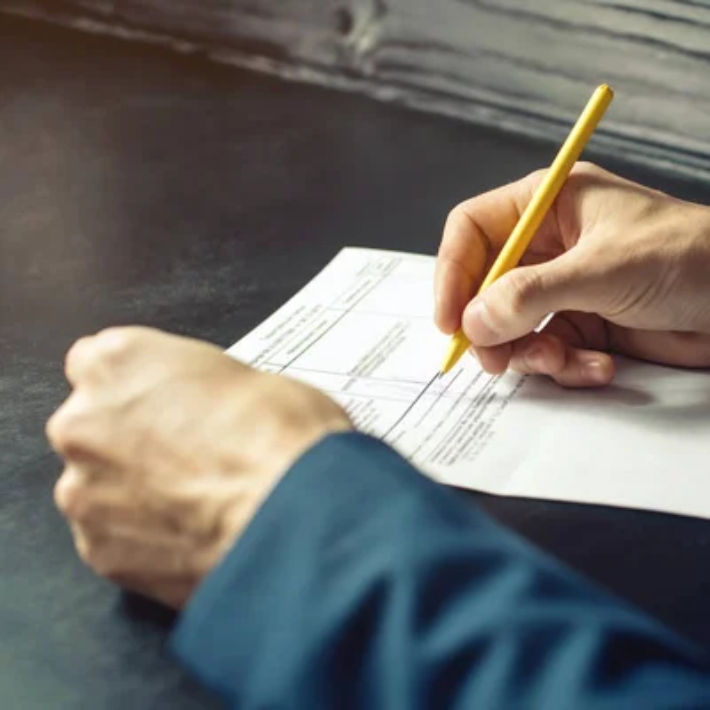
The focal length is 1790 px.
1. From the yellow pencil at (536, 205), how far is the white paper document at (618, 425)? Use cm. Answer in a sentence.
A string stretched from the yellow pencil at (536, 205) to the white paper document at (618, 425) would measure 10.0 centimeters.
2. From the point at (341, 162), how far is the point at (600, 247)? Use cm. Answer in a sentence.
A string stretched from the point at (341, 162) to the point at (600, 247) would measure 26.3 centimeters.
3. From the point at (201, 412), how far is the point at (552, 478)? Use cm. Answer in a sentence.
A string stretched from the point at (201, 412) to the point at (552, 478) would measure 12.9 centimeters.
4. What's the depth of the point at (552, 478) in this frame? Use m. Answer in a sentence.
The distance from the camera to the point at (552, 478) is 0.610 meters.
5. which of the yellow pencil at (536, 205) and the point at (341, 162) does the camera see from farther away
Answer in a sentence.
Comparing how far the yellow pencil at (536, 205) and the point at (341, 162) are from the camera, the farther is the point at (341, 162).
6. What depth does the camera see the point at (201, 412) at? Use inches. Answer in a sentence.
Looking through the camera, the point at (201, 412) is about 21.3 inches away.
